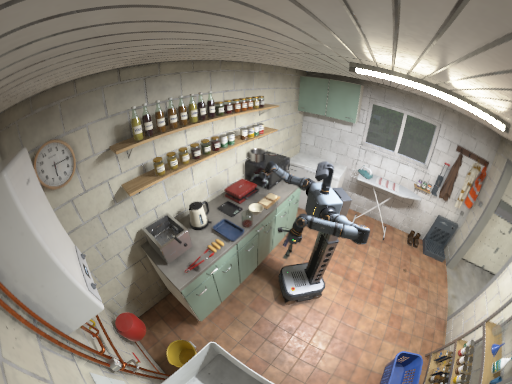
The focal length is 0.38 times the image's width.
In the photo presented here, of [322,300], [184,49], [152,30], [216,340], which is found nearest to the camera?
[152,30]

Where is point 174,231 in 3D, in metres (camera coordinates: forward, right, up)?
(1.546, -0.702, -0.340)

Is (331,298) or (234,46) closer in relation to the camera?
(234,46)

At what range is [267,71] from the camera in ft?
6.56

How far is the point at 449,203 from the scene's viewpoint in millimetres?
2049

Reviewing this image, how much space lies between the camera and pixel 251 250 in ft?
6.36

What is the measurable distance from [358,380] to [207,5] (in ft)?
8.65

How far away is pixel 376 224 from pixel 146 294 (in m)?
3.66

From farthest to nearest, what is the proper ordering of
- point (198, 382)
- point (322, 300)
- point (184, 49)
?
point (322, 300) > point (198, 382) > point (184, 49)

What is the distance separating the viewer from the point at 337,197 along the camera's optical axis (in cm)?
126.7

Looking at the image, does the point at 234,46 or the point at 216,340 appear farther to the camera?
the point at 216,340

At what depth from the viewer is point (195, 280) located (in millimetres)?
1322

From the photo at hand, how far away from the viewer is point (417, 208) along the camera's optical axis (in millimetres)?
2498

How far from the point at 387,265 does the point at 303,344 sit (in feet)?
5.58

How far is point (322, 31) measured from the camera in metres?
0.43

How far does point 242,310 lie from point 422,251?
308.3cm

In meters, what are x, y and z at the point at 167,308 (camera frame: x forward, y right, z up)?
(1.786, -1.016, -1.338)

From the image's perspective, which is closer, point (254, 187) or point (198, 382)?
point (198, 382)

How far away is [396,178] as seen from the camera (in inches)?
101.84

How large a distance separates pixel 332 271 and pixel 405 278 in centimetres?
119.4

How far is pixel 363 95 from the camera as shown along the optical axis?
93.64 inches

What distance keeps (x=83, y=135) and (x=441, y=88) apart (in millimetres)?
2167

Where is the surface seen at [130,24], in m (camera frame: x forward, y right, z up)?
(0.265, -0.297, 0.397)
